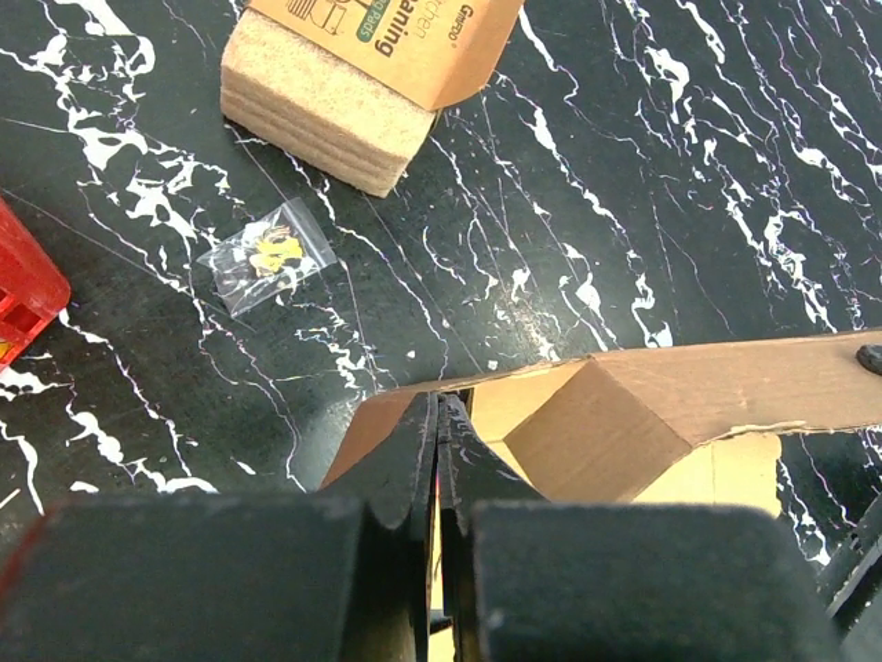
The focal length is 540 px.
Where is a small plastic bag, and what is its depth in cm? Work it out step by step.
Location: (280, 248)
Opposite edges: (217, 290), (318, 227)
Apparent size = sqrt((318 - 217)**2 + (290 - 227)**2) = 119 px
Real size ~ 6.1 cm
Depth = focal length * real size / apparent size = 540 * 6.1 / 119 = 27.7 cm
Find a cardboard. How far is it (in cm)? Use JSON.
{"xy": [430, 48], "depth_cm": 26.9}
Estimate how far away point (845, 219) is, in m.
0.424
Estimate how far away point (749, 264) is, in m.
0.386
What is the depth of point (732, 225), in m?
0.385
